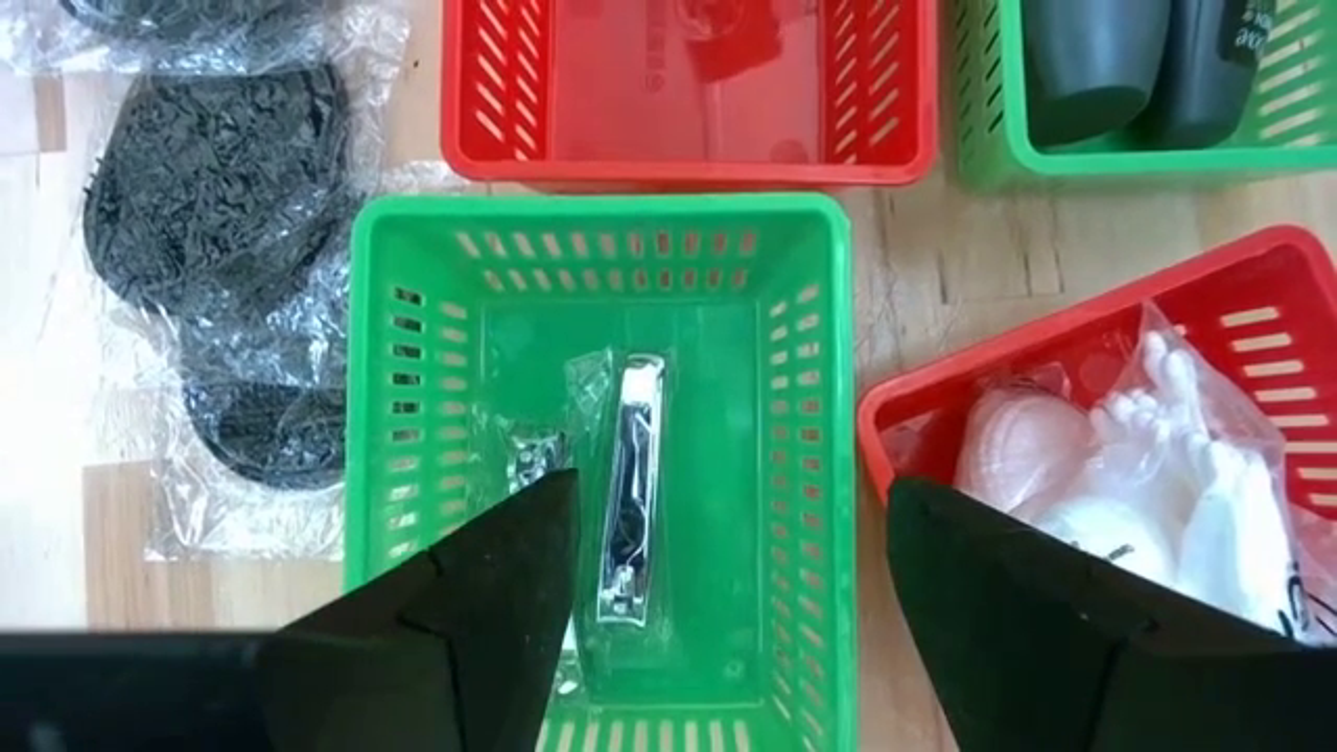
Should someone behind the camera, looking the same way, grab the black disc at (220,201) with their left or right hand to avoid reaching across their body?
left

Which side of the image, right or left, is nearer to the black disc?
left

